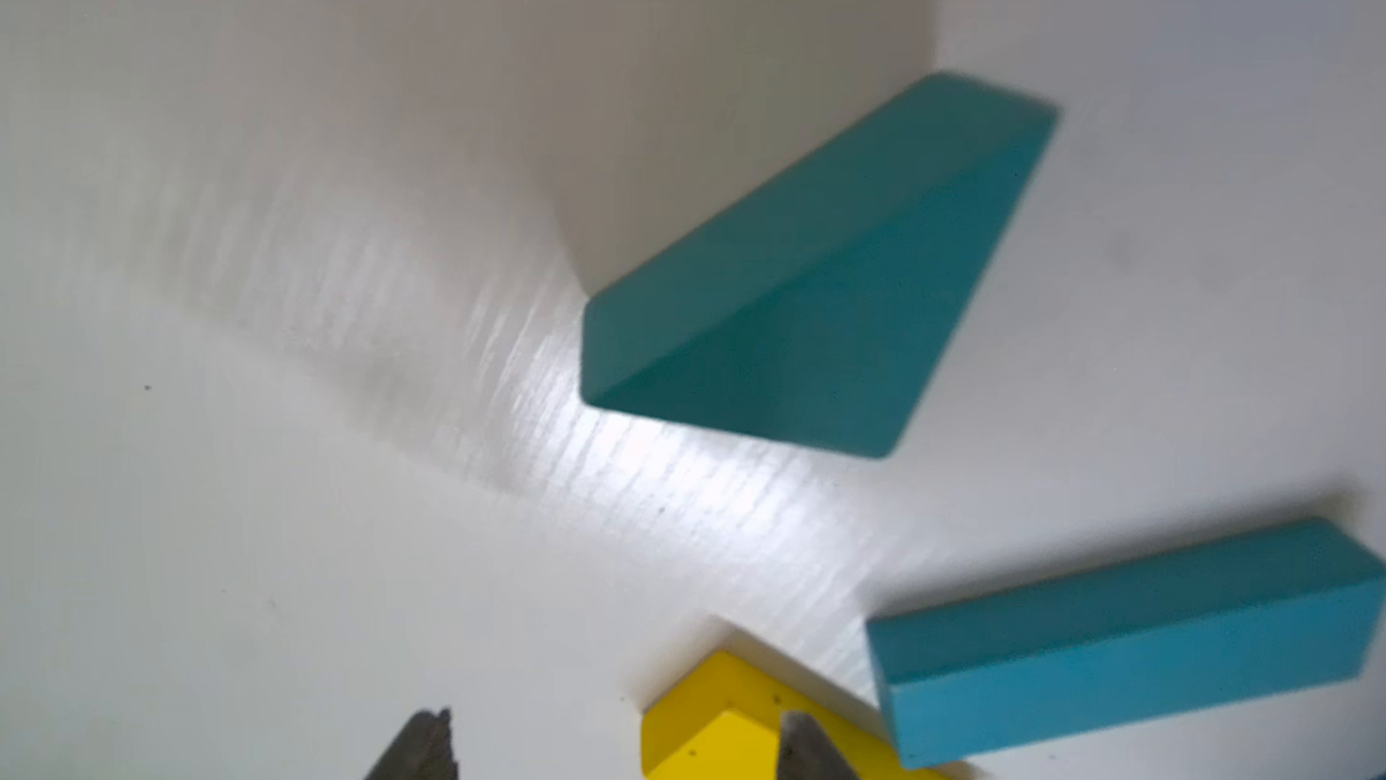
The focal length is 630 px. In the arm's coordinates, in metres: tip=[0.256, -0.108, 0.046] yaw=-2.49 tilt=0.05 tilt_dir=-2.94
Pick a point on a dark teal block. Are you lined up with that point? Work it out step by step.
Dark teal block: pixel (1249, 615)
Spot straight below the gripper: (605, 559)
Gap right in the picture ≈ 0.118 m
Gap up in the picture ≈ -0.001 m
Picture right, in the arm's axes = (cos(yaw), sin(yaw)) = (cos(-2.49), sin(-2.49)) = (-0.795, -0.606)
Picture up, in the arm's axes = (-sin(yaw), cos(yaw)) = (0.606, -0.795)
Move = gap right × picture right + gap up × picture up = 0.118 × (-0.795, -0.606) + (-0.001) × (0.606, -0.795) = (-0.094, -0.071) m
Target = tip + move = (0.256, -0.108) + (-0.094, -0.071) = (0.162, -0.179) m
Length of the move = √((-0.094)² + (-0.071)²) = 0.118 m
Lined up (within 0.02 m)? 0.118 ≥ 0.02, so no
